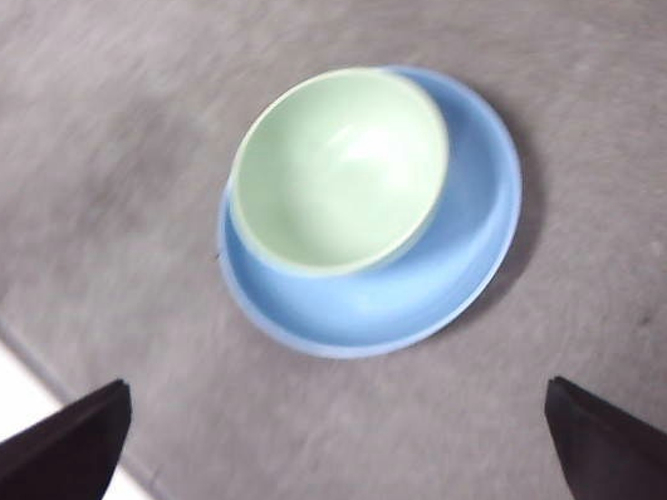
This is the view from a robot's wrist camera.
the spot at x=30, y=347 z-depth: 453 mm
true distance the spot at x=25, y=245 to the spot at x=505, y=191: 400 mm
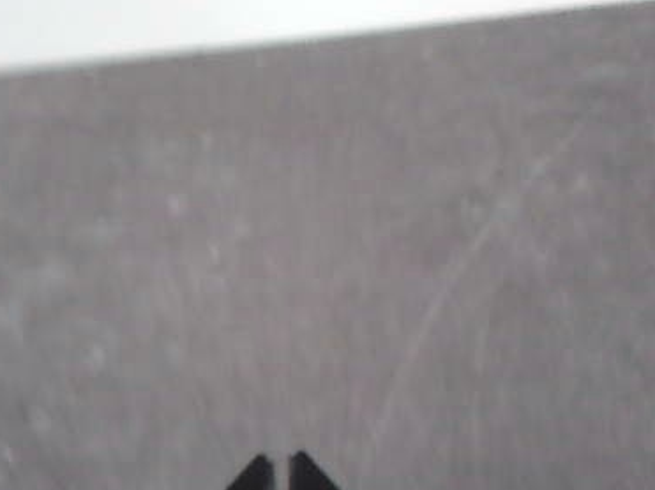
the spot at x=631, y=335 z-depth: 340 mm
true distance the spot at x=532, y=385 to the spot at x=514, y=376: 8 mm
